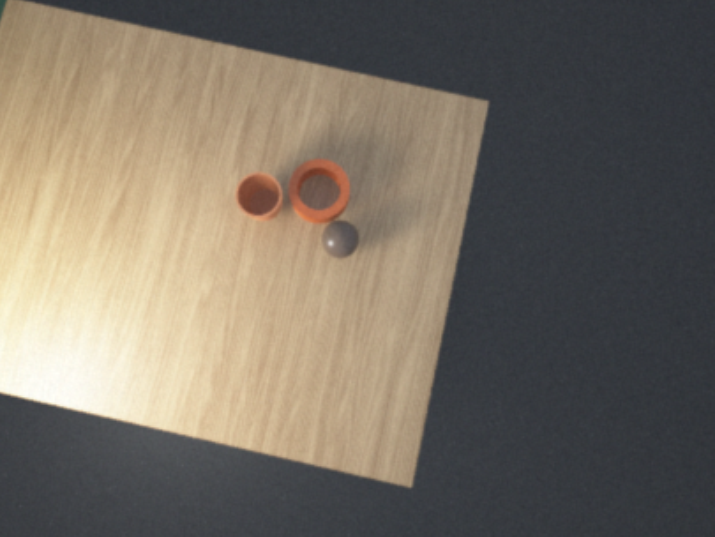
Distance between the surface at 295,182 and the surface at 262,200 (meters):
0.082 meters
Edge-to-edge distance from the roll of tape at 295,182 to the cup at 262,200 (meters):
0.011 meters
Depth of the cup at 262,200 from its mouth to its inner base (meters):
0.075 meters
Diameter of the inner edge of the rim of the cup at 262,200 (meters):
0.071 meters
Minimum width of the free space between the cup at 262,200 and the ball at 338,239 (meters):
0.084 meters
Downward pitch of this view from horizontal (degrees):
85 deg
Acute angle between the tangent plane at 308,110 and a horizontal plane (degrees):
0 deg
